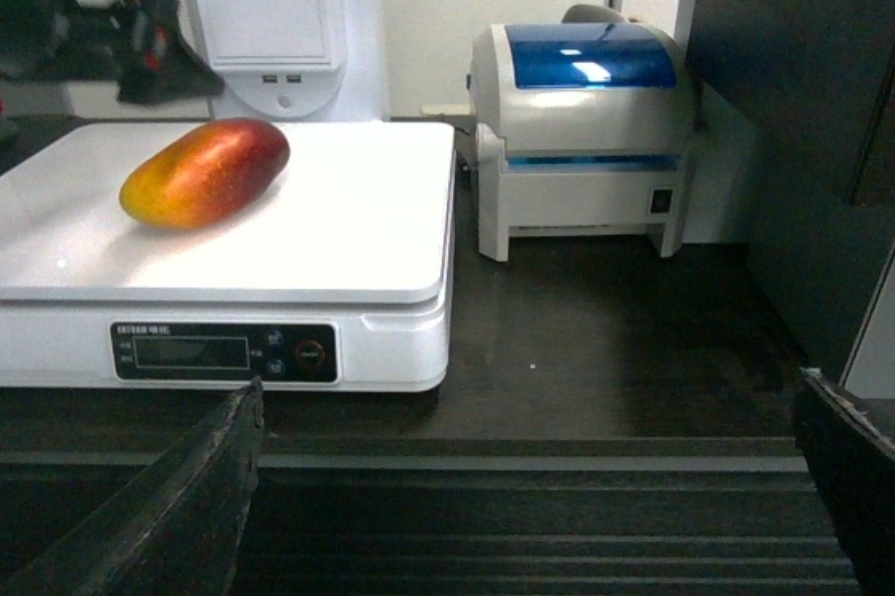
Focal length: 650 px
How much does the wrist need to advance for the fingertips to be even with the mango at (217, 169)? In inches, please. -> 11.7 inches
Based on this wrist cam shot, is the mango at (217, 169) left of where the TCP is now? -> Yes
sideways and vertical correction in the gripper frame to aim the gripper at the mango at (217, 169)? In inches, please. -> 6.5 inches to the left, 3.4 inches down
